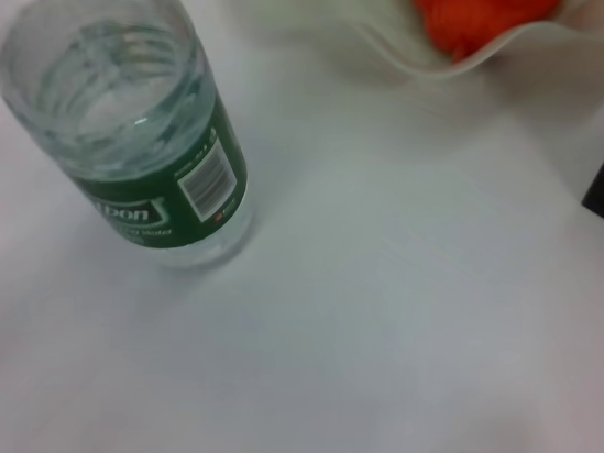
Estimate the true distance between the spot at pixel 452,103 and the spot at pixel 22,218. [centimeters] Return JSON.
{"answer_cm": 20.1}
Depth to the spot at pixel 452,103, please. [centimeters] Return JSON.
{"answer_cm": 30.5}
closer to camera: the spot at pixel 218,169 or the spot at pixel 22,218? Return JSON.
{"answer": "spot at pixel 218,169"}
What is the distance between the spot at pixel 218,169 and the spot at pixel 313,228, measured point to point, in centimeters? Return JSON.
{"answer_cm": 6.4}
Find the distance between the spot at pixel 479,305 and the spot at pixel 551,231. [centimeters] Return JSON.
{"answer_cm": 4.4}
the depth at the spot at pixel 295,157, in centimeters? Return JSON.
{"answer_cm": 30.2}
How far into the scene is the spot at pixel 551,231, counting from the camera, in centimeters? Return JSON.
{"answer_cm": 27.0}
How far off is the spot at pixel 313,228 from whoever took this picture, in centimeters? Return JSON.
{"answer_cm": 28.5}
